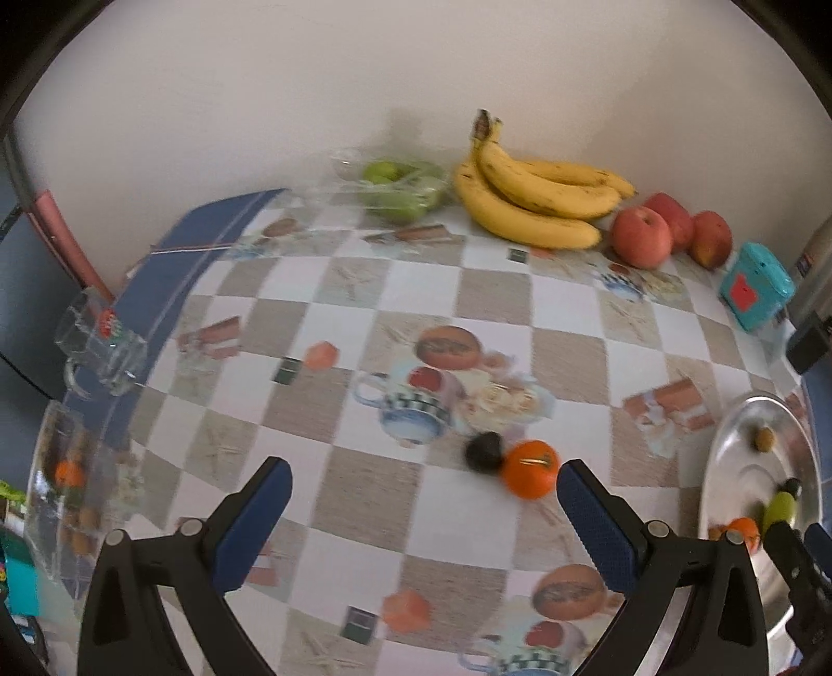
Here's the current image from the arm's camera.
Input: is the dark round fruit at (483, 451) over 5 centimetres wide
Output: no
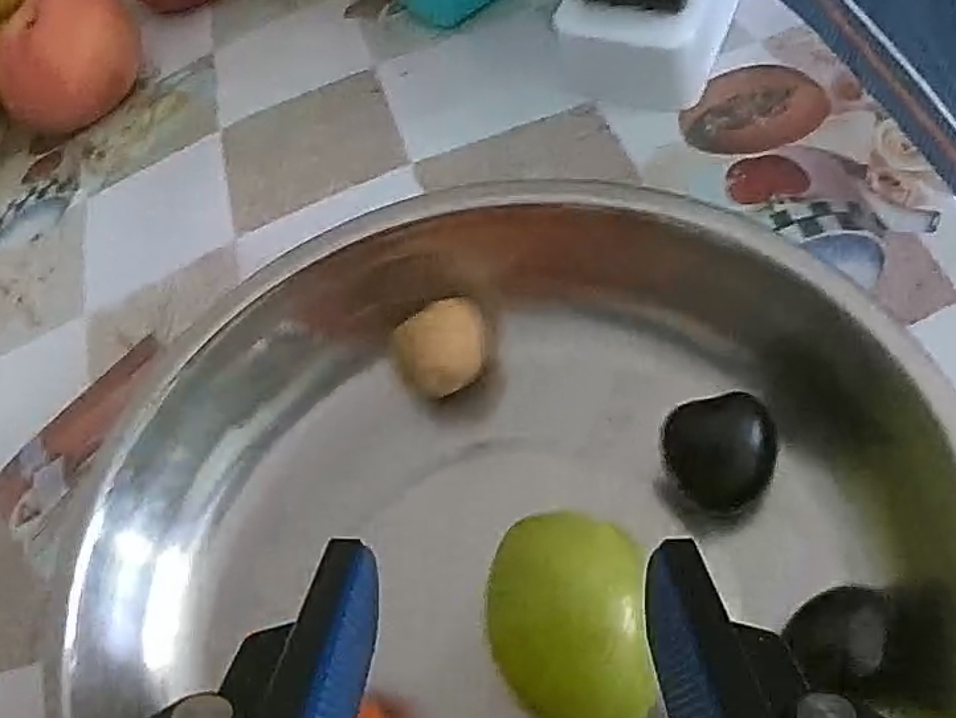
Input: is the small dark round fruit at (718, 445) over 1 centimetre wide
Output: yes
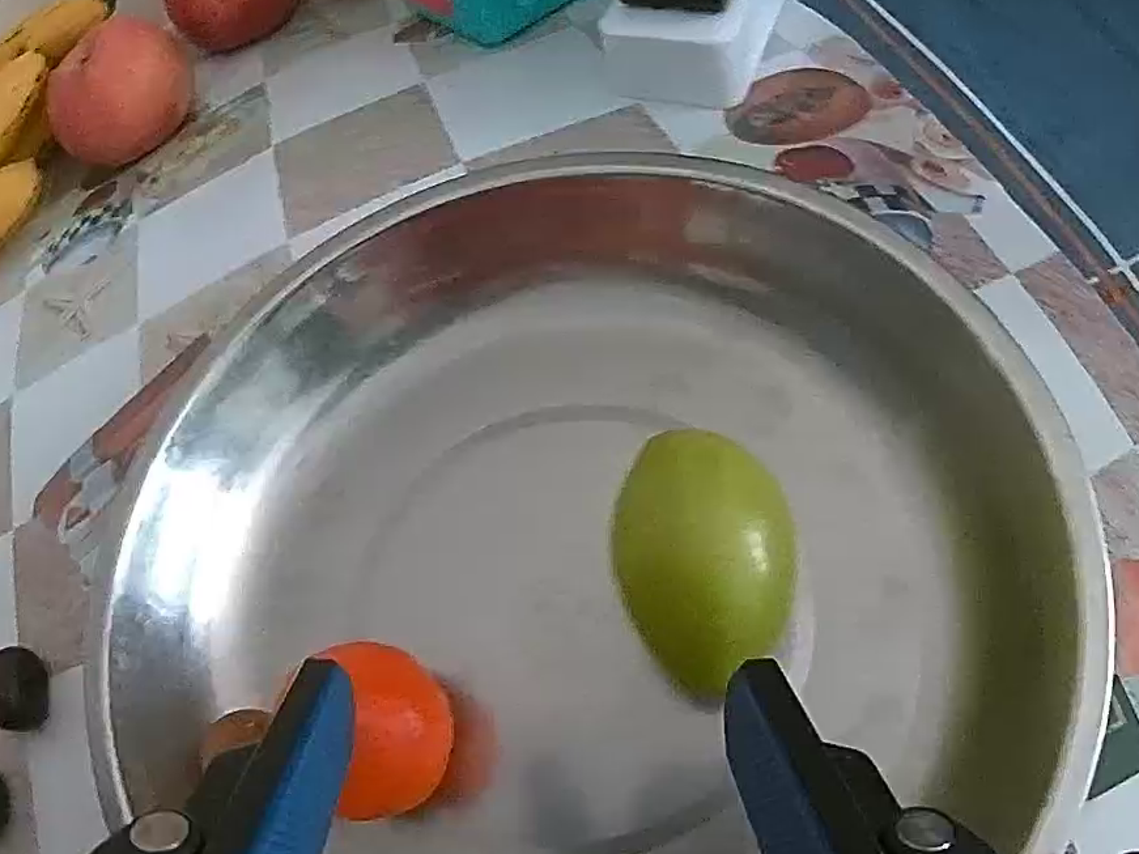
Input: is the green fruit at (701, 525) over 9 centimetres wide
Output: no
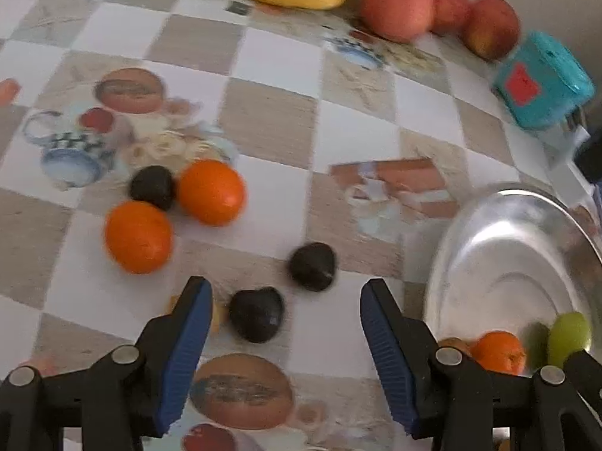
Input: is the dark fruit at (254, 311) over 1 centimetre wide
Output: yes
